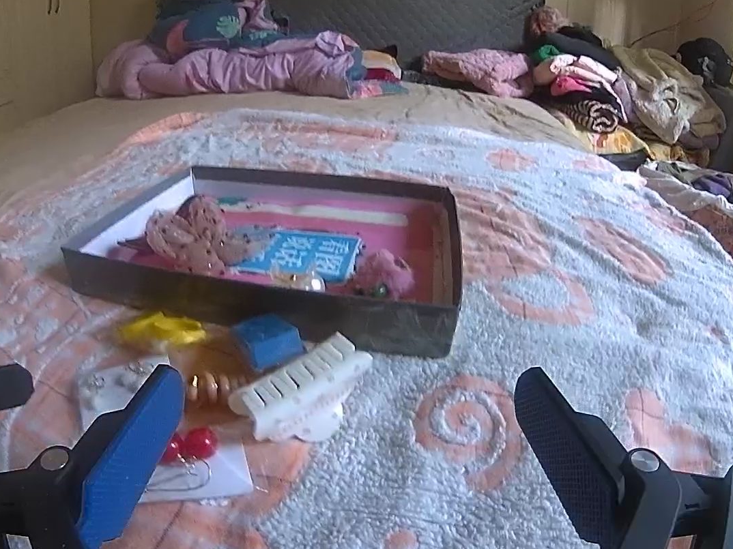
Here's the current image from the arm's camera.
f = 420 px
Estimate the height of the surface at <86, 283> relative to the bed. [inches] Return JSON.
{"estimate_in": 0.8}

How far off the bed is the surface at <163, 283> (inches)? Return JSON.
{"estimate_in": 1.3}

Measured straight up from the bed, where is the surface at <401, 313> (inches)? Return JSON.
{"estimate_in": 1.4}

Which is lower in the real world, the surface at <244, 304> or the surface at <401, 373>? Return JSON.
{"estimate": "surface at <401, 373>"}

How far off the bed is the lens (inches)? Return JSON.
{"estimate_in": 7.3}

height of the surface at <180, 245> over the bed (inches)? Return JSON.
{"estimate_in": 1.3}

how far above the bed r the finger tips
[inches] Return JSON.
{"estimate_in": 3.5}

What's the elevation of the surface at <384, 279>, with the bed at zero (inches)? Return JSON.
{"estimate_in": 1.1}

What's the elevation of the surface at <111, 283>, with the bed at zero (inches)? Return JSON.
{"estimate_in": 1.0}

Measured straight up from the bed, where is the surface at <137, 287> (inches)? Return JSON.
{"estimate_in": 1.0}

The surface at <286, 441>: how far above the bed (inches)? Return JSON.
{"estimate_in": 0.0}

